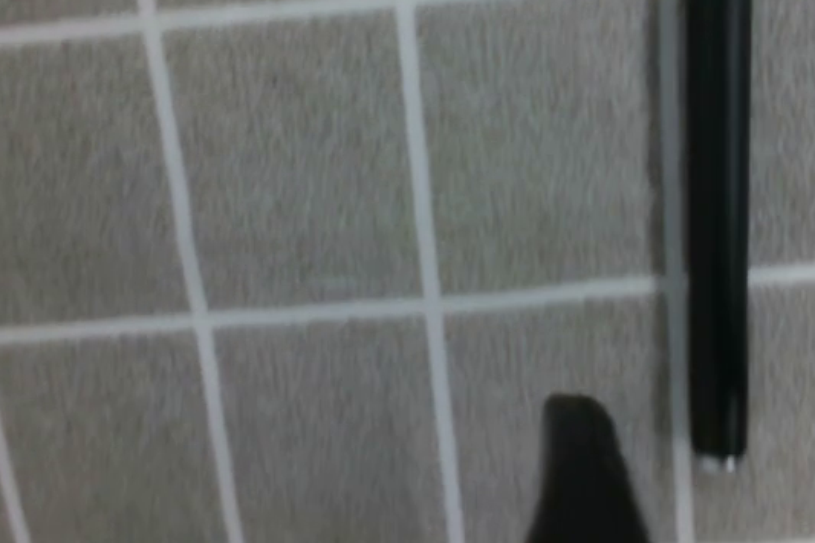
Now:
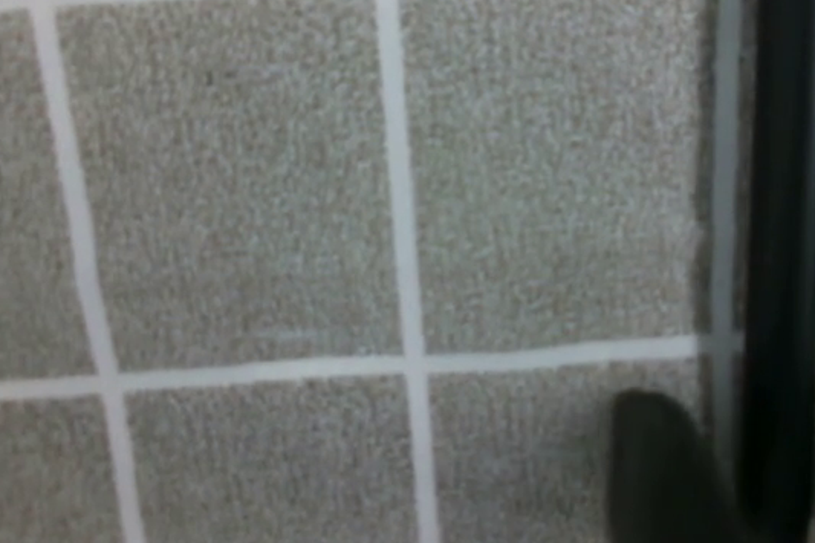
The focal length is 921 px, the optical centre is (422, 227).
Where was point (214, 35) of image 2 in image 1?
[278, 49]
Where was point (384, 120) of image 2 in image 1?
[406, 110]
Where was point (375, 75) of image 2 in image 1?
[397, 76]
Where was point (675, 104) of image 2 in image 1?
[628, 93]
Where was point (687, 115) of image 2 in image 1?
[638, 102]
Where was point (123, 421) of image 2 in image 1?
[211, 351]
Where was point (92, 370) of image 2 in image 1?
[188, 310]
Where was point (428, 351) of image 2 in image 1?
[443, 293]
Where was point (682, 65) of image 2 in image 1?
[633, 61]
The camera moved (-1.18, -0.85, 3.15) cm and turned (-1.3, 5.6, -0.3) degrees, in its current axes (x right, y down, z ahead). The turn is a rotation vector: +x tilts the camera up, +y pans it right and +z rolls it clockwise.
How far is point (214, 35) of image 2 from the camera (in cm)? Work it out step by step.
In image 1: (278, 49)
Lens distortion: small
With the camera's turn undone = (278, 49) rotated by (1.3, -5.6, 0.3) degrees = (184, 22)
Shift in x = 184 - 214 = -30 px
Pixels from centre = 184 - 422 = -238 px
Depth = (focal length * move right - pixels from centre * move ahead) / shift = (921 * (-1.18) - (-238) * 3.15) / (-30) = (-1086.78 - (-749.7)) / (-30) = -337.08 / (-30) = 11.2 cm
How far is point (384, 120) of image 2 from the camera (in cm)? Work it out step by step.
In image 1: (406, 110)
Lens distortion: small
With the camera's turn undone = (406, 110) rotated by (1.3, -5.6, 0.3) degrees = (316, 88)
Shift in x = 316 - 384 = -68 px
Pixels from centre = 316 - 422 = -106 px
Depth = (focal length * move right - pixels from centre * move ahead) / shift = (921 * (-1.18) - (-106) * 3.15) / (-68) = (-1086.78 - (-333.9)) / (-68) = -752.88 / (-68) = 11.1 cm
